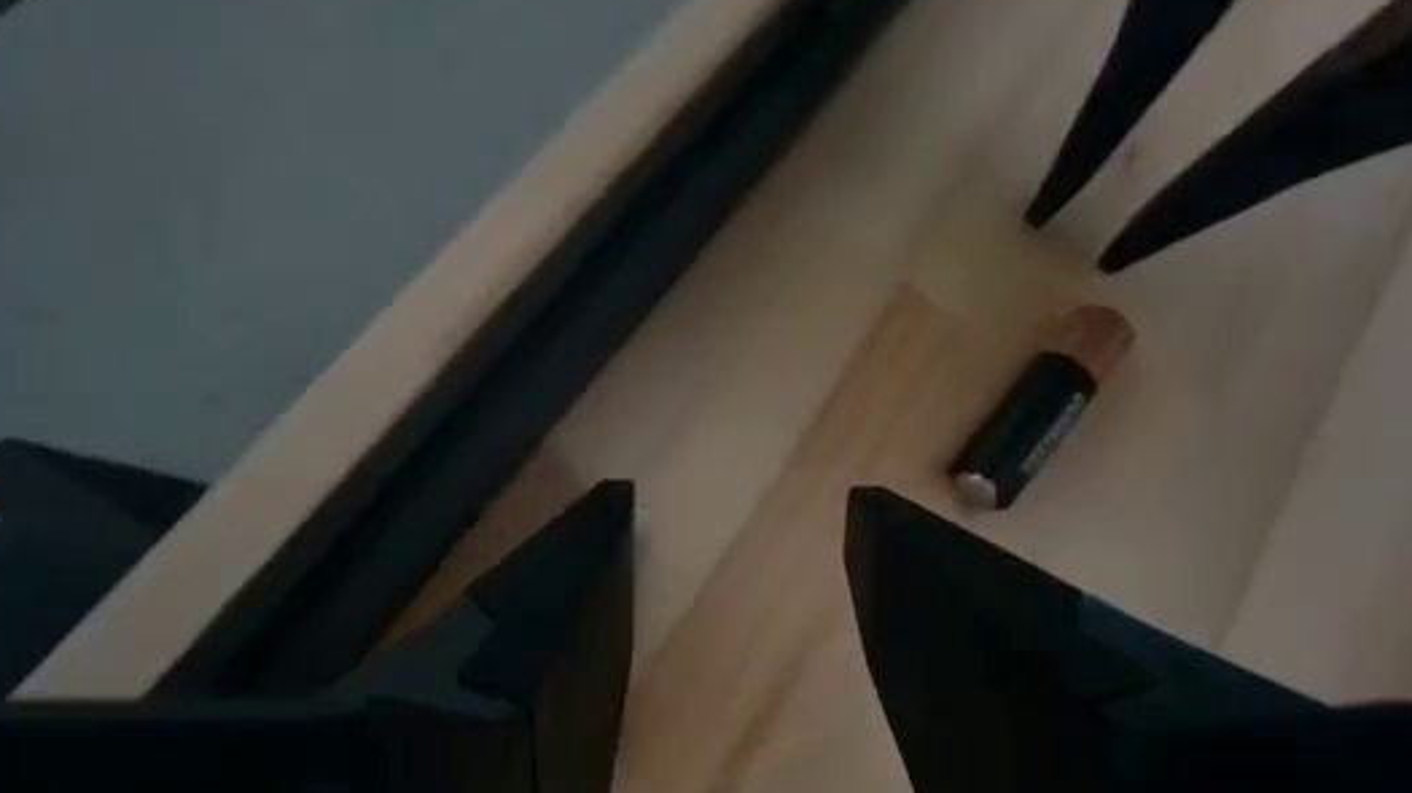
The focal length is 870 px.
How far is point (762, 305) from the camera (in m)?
0.181
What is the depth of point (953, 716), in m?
0.077
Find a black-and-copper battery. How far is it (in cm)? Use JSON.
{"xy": [1007, 452], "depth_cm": 16.7}
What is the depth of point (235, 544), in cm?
14.2
